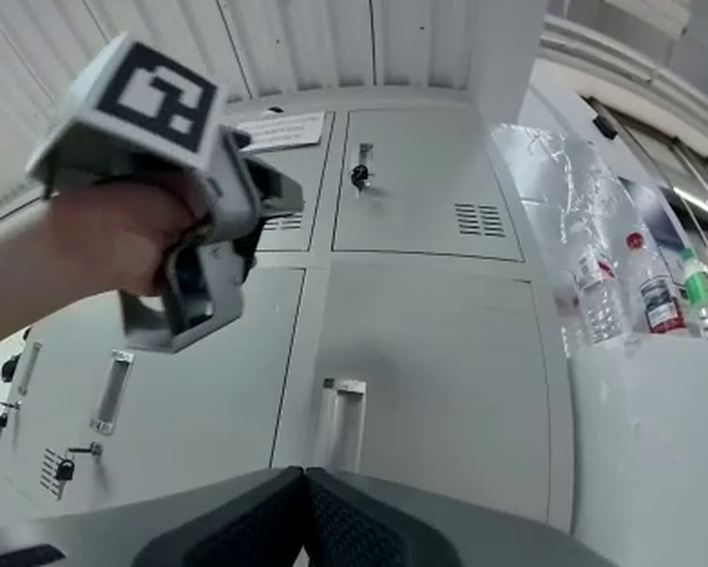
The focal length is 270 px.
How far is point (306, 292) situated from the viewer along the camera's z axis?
333 millimetres

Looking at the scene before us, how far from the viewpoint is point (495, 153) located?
1.626 ft

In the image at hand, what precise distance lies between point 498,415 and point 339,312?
0.672ft

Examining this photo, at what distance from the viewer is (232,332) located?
0.305 metres

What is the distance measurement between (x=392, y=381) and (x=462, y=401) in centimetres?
7.6

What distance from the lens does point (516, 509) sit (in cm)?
19.4

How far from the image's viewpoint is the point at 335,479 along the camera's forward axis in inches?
3.36

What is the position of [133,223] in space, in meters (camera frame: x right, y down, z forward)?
(-0.103, -0.033, 0.106)

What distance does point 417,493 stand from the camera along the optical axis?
7.7 cm

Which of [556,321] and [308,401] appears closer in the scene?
[308,401]

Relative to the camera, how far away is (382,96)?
1.392 m

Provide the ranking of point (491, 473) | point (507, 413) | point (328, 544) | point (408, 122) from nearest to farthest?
1. point (328, 544)
2. point (491, 473)
3. point (507, 413)
4. point (408, 122)

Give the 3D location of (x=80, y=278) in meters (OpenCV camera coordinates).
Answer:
(-0.123, -0.008, 0.088)

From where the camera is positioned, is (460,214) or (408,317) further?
(460,214)

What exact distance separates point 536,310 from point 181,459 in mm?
450

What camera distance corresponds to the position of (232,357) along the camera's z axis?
0.941ft

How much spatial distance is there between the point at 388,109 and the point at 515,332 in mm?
545

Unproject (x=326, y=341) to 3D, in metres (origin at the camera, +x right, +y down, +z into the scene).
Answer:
(-0.029, 0.064, 0.295)

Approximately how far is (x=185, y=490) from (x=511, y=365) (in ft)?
1.247

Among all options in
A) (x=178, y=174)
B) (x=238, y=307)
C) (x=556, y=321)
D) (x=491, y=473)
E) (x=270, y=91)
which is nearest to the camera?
(x=178, y=174)

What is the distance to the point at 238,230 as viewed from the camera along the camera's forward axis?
0.424 ft

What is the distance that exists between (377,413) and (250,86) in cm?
187.7

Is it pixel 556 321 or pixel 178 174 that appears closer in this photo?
pixel 178 174
